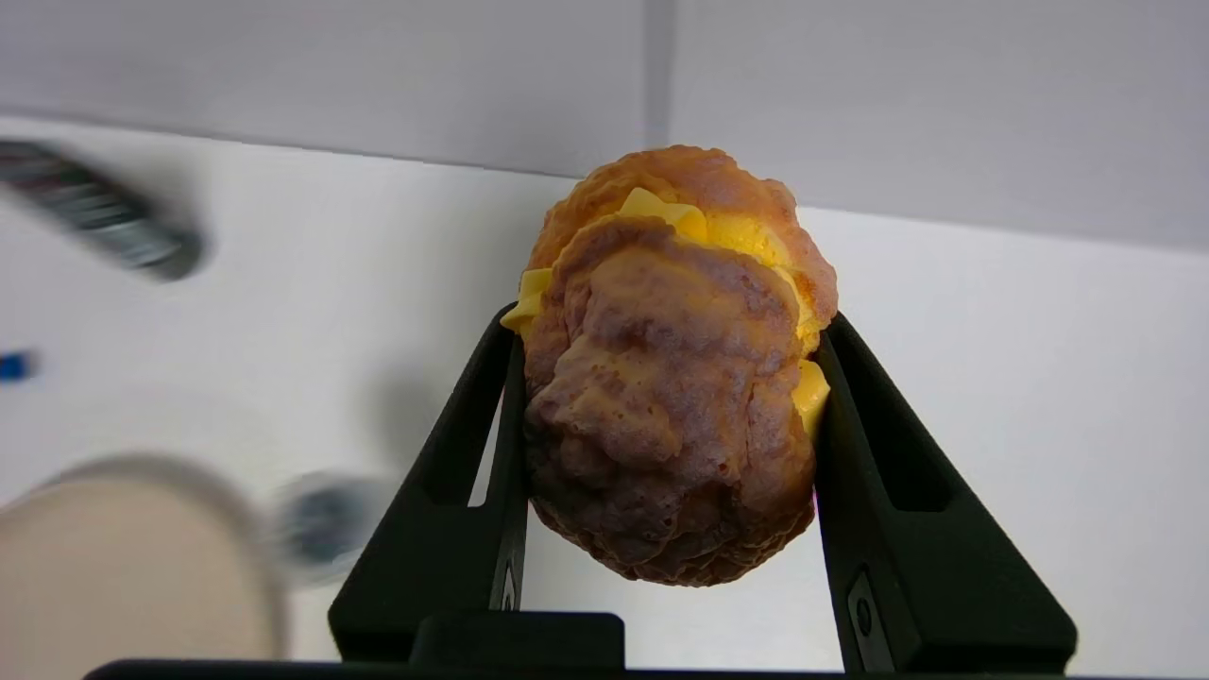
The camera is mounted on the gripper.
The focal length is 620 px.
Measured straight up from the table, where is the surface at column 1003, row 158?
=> 7.6 centimetres
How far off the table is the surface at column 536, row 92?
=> 9.0 centimetres
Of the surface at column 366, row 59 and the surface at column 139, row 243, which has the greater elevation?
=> the surface at column 366, row 59
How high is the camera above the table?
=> 36.7 centimetres
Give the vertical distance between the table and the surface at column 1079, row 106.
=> 12.1 centimetres
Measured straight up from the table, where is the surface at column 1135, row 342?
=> 0.0 centimetres
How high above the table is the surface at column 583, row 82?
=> 10.1 centimetres
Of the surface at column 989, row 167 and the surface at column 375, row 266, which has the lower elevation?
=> the surface at column 375, row 266
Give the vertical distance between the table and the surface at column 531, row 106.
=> 7.6 centimetres
